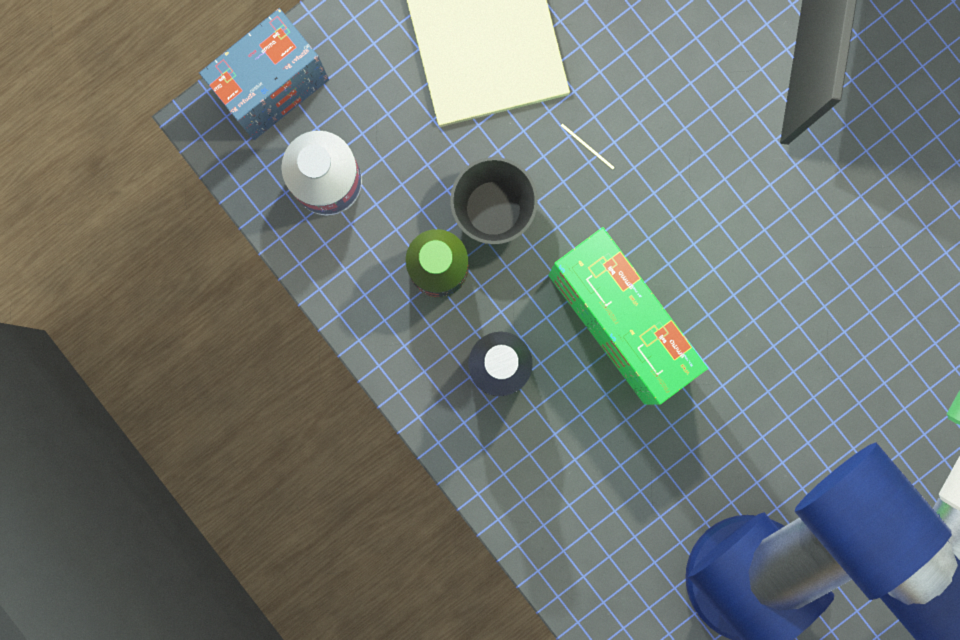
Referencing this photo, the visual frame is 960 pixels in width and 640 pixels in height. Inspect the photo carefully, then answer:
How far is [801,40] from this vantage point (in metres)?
2.308

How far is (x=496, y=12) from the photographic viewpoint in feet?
7.985

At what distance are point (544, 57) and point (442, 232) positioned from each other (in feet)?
0.772

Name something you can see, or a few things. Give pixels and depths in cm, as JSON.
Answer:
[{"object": "box", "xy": [626, 319], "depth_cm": 223.3}, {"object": "bottle", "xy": [321, 172], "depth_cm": 224.9}]

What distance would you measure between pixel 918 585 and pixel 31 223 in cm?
155.1

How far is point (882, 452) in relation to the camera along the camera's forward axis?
2.153 metres

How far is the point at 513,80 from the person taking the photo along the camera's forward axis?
2.432 meters

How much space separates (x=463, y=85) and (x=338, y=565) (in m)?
1.049

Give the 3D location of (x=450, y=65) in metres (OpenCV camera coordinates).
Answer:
(-0.029, -0.250, 2.432)

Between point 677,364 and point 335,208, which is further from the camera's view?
point 335,208

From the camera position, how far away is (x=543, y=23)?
95.81 inches

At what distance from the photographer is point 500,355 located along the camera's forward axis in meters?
2.212

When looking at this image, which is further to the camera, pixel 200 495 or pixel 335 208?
pixel 200 495

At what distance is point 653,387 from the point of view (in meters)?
2.231

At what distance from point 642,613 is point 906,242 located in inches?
17.72

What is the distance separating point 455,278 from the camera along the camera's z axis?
2307 millimetres

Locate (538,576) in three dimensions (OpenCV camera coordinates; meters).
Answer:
(0.058, 0.253, 2.436)

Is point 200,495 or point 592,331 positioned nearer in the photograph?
point 592,331
